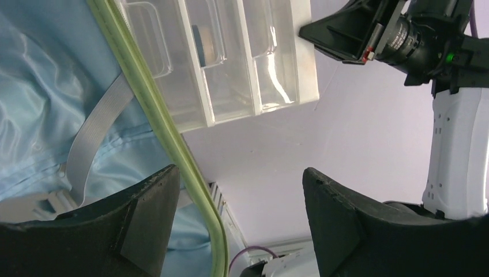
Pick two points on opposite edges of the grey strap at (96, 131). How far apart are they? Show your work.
Actual size ≈ 12.2 cm
Opposite edges: (72, 185), (123, 76)
Size in the image = sqrt((123 - 72)^2 + (185 - 76)^2) = 120 px
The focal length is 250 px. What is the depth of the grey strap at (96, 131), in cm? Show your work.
Distance = focal length * actual size / size in the image = 250 * 12.2 / 120 = 25.4 cm
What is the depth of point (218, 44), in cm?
29.2
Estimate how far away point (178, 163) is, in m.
0.297
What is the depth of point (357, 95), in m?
0.565
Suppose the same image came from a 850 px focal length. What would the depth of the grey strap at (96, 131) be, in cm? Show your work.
Distance = focal length * actual size / size in the image = 850 * 12.2 / 120 = 86.4 cm
